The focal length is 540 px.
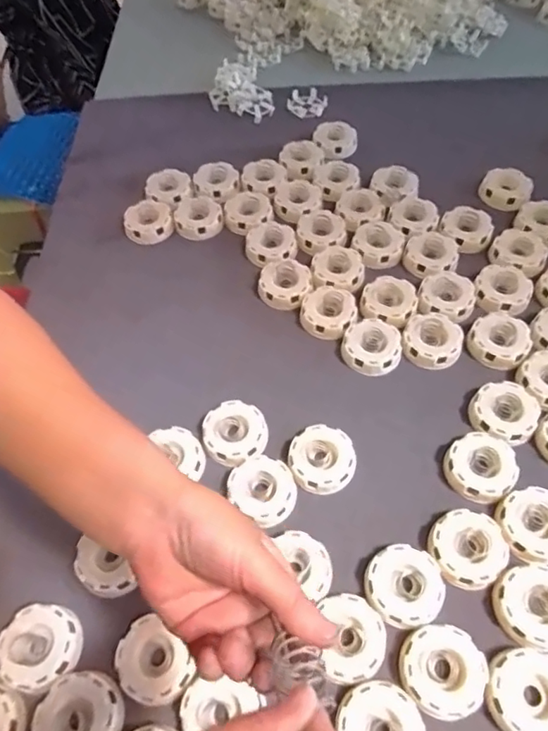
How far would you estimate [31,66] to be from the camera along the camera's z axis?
5.277 ft

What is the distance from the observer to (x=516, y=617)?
1.481 feet

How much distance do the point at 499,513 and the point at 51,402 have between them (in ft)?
1.35

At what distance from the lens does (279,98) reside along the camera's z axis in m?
0.91

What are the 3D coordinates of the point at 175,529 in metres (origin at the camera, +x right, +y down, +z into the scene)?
(-0.049, 0.080, 0.263)

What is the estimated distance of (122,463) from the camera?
27.8 centimetres

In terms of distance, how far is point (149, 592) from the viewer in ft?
0.89

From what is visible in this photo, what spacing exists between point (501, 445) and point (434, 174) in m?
0.78

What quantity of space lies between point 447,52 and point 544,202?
1.518ft

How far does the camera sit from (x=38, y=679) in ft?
1.45

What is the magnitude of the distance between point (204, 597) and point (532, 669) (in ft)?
1.03

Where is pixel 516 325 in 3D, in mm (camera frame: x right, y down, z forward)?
(276, -45, 609)

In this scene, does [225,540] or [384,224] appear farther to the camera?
[384,224]

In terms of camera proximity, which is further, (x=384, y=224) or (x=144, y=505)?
(x=384, y=224)

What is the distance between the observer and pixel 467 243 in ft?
2.28

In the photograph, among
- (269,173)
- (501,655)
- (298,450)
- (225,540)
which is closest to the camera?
(225,540)

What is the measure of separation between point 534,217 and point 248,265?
1.263ft

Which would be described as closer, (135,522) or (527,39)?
(135,522)

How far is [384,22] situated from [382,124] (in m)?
0.20

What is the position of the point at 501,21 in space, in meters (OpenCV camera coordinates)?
(0.434, -0.655, 1.021)

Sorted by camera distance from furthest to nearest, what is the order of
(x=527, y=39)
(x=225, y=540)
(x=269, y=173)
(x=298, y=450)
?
(x=527, y=39), (x=269, y=173), (x=298, y=450), (x=225, y=540)

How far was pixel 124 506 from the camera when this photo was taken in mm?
269

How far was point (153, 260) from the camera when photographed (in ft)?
2.43
